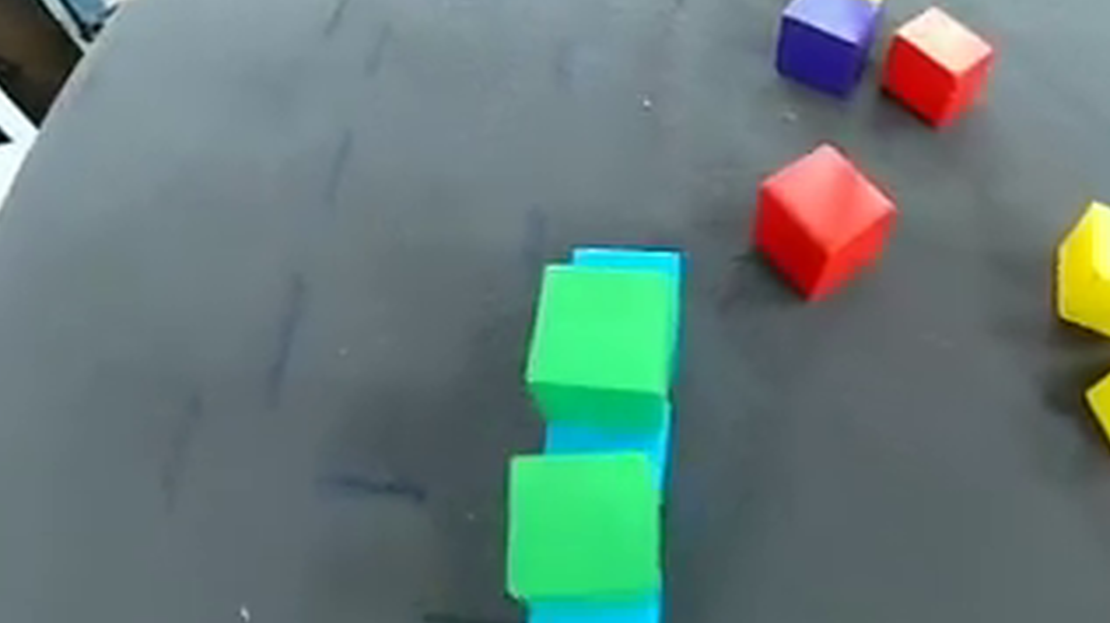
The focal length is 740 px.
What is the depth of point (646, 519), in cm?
14.8
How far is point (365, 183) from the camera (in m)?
0.27
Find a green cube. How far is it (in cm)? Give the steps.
Pixel: (583, 509)
Edge pixels: (509, 526), (656, 526)
Size in the image = 656 − 509 = 147 px
Real size ≈ 3.0 cm
Depth = focal length × real size ÷ size in the image = 740 × 3.0 ÷ 147 = 15.1 cm
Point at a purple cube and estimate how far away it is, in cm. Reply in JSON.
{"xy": [824, 26], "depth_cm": 23.2}
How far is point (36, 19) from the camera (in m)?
1.32
